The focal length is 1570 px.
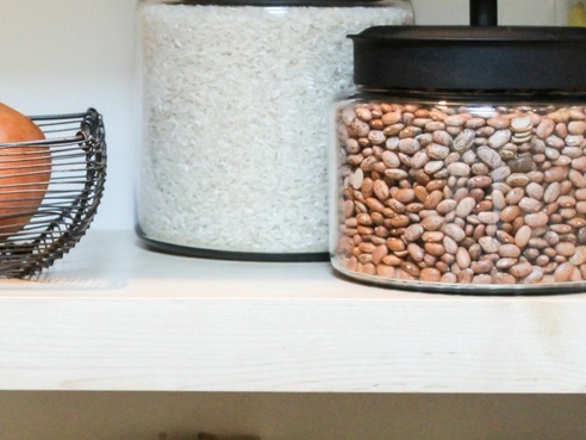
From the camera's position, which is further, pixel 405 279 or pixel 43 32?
pixel 43 32

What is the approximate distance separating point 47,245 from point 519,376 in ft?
0.90

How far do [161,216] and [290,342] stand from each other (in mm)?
198

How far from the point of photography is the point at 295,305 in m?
0.83

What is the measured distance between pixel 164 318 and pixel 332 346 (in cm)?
9

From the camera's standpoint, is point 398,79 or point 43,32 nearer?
point 398,79

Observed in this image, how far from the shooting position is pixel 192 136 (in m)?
0.97

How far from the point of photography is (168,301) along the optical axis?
0.82 metres

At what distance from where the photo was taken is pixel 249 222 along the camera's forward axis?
0.96m

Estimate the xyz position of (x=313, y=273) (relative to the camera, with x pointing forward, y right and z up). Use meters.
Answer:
(0.93, 0.01, -0.03)

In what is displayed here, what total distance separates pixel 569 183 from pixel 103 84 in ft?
1.28

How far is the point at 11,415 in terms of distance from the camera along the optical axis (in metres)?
1.13

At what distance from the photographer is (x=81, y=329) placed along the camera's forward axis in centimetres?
82

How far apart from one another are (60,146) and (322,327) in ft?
0.59

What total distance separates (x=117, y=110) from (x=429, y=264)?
0.35m

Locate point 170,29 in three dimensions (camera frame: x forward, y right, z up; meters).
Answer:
(0.97, -0.08, 0.12)

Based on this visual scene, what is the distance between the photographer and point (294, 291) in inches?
33.7

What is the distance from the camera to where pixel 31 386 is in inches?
31.9

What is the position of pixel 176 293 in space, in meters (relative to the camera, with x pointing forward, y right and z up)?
(0.85, -0.06, -0.04)

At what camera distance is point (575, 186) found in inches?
33.6
